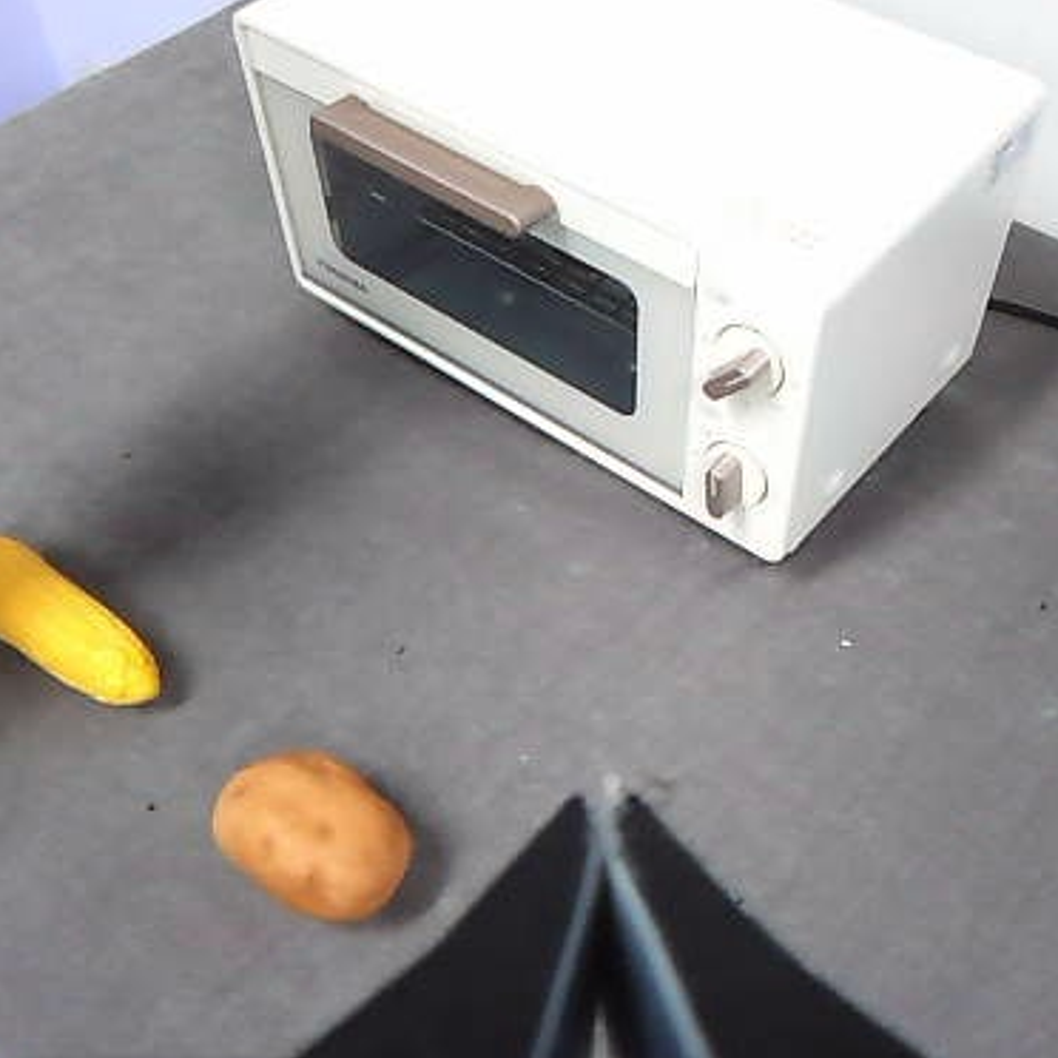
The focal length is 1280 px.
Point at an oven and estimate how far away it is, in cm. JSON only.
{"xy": [641, 217], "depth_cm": 56.9}
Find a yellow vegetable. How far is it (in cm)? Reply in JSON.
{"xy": [49, 618], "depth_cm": 63.2}
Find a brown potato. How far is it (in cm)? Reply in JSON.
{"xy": [317, 837], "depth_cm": 54.3}
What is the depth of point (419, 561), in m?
0.70
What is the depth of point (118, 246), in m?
0.86
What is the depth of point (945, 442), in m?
0.76
